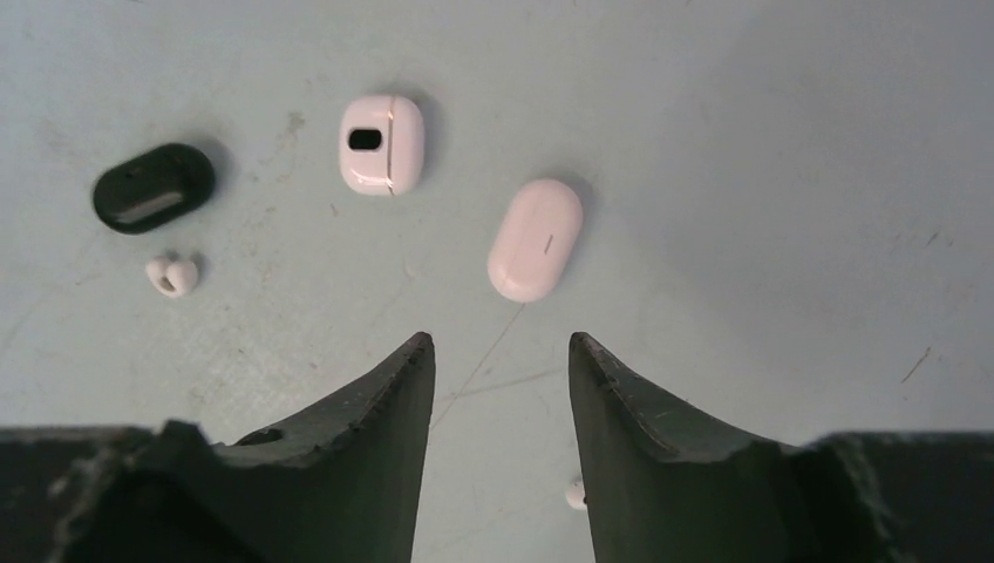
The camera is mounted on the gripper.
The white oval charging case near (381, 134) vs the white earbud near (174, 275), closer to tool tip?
the white oval charging case
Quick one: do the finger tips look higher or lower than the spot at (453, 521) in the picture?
higher
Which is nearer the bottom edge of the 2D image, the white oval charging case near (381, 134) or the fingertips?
the fingertips
